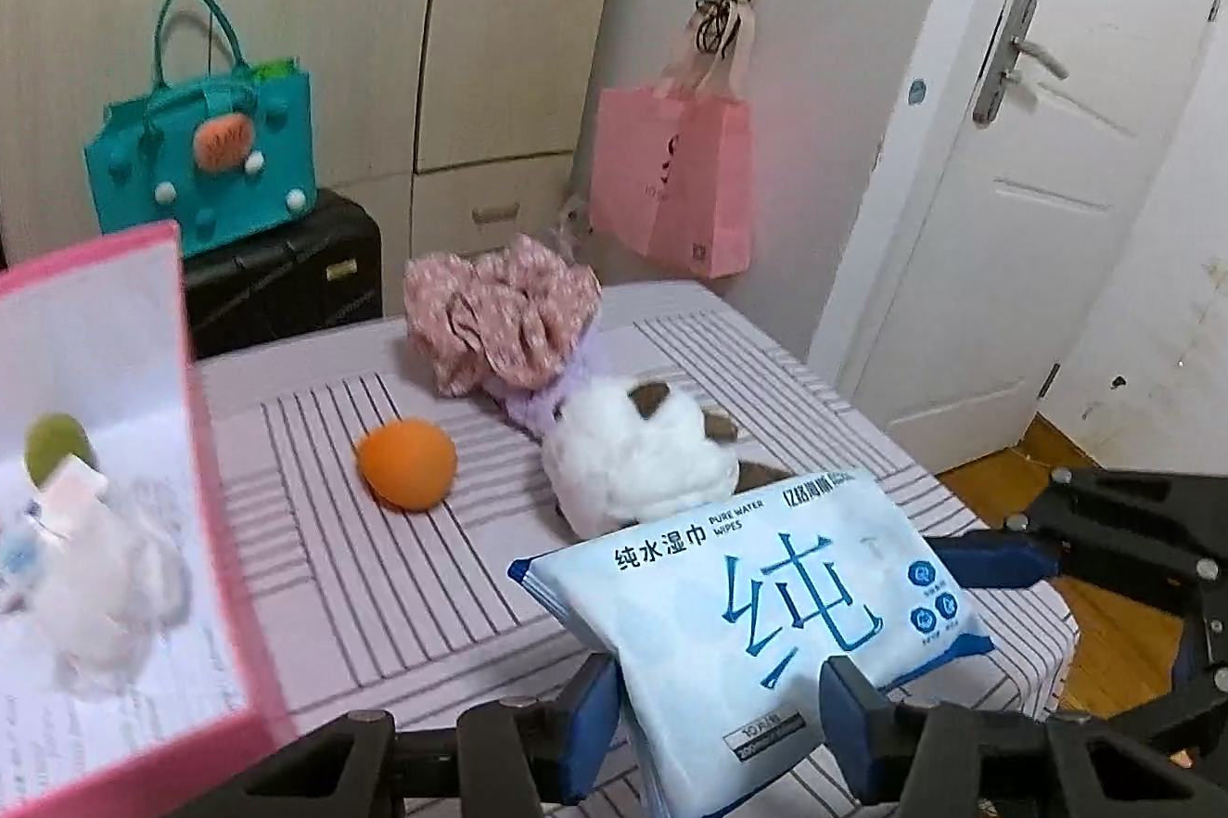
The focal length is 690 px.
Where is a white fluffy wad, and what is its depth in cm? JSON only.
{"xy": [616, 467], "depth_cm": 27.2}
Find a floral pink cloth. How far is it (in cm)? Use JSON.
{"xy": [508, 316], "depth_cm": 32.5}
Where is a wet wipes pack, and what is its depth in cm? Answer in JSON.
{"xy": [719, 609], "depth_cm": 17.4}
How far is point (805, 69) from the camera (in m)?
0.80
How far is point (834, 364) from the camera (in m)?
1.04
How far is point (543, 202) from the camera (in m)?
1.24
